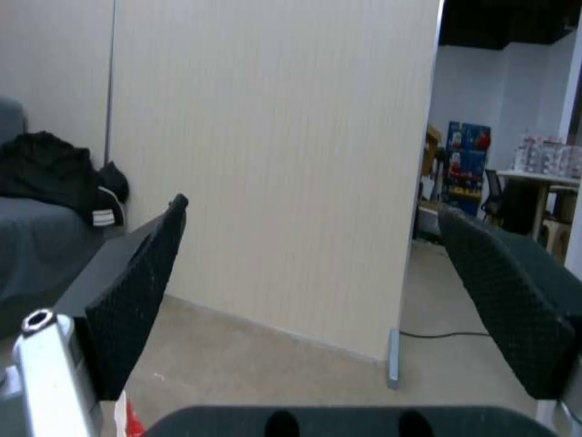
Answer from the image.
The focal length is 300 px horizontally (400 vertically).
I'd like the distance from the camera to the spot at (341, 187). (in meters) 1.101 m
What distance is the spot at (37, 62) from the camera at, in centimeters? 132.9 cm
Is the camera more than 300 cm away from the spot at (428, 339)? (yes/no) No
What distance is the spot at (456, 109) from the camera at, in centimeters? 616.9 cm
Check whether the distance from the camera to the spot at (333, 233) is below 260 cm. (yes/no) Yes
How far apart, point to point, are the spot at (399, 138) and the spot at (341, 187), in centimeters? 24.2 cm
